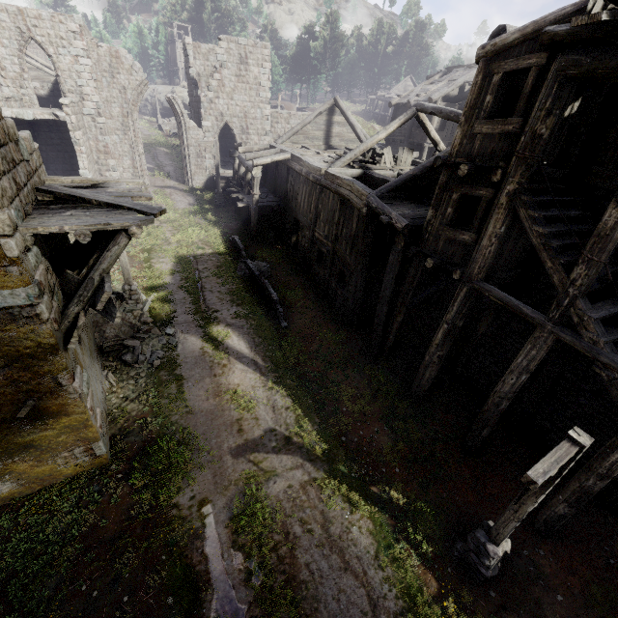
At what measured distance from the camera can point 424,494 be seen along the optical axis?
872 centimetres

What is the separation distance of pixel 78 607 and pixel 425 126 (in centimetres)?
2156

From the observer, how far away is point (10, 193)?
18.8 ft

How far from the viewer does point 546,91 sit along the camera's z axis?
6.64 m

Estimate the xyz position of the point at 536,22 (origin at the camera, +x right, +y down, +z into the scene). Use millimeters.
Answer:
(4979, -6269, 6766)

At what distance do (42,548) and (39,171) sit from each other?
9.39 metres

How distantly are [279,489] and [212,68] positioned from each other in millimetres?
35218

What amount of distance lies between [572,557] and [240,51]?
34038mm

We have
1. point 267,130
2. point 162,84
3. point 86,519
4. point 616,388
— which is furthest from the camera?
point 162,84

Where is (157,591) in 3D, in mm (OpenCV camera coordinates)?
(-3225, 6027, 6594)

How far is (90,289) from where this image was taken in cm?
682

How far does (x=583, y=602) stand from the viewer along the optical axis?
7055 millimetres

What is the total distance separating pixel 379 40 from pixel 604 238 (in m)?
83.3

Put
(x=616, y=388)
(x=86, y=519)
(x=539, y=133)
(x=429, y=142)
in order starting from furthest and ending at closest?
(x=429, y=142)
(x=86, y=519)
(x=539, y=133)
(x=616, y=388)

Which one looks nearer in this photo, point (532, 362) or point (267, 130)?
point (532, 362)

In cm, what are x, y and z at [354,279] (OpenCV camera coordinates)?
(203, -130, 1365)

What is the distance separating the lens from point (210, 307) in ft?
48.0

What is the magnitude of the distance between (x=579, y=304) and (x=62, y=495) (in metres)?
13.1

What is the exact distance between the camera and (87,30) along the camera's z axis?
73.4ft

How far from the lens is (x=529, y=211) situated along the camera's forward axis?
7266mm

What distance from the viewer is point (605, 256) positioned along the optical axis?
6254 millimetres

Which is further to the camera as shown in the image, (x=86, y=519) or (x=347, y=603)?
(x=86, y=519)

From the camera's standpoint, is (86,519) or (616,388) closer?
(616,388)
